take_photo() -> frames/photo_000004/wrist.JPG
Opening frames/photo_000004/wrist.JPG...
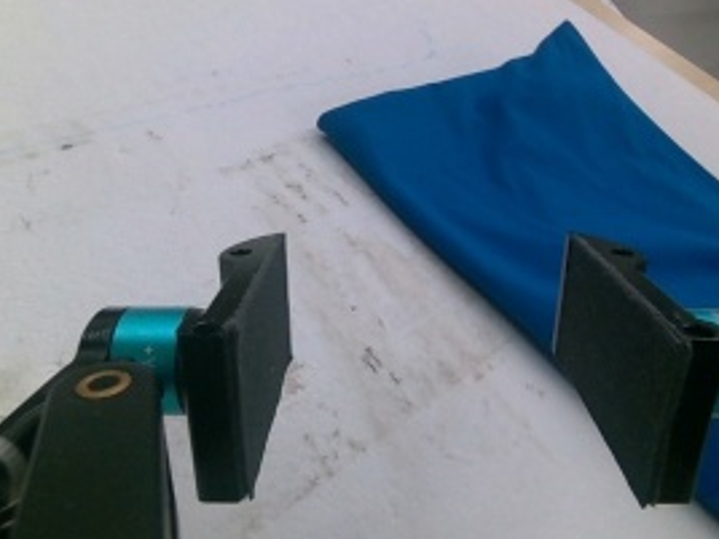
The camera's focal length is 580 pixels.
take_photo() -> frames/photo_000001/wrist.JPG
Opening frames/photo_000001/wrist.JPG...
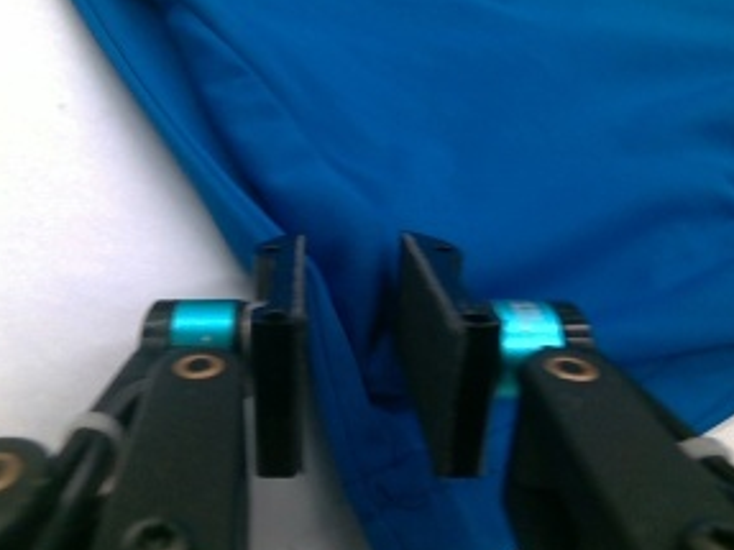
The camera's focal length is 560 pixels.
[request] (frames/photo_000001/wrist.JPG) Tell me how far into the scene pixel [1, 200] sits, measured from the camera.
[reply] I'd say 11.1 centimeters.
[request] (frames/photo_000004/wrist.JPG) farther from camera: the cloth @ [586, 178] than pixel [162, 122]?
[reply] yep
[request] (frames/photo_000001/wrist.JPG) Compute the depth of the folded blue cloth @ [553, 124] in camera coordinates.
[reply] 15.6 centimeters from the camera.
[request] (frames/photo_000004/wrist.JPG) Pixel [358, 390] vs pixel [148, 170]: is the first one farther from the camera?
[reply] nope
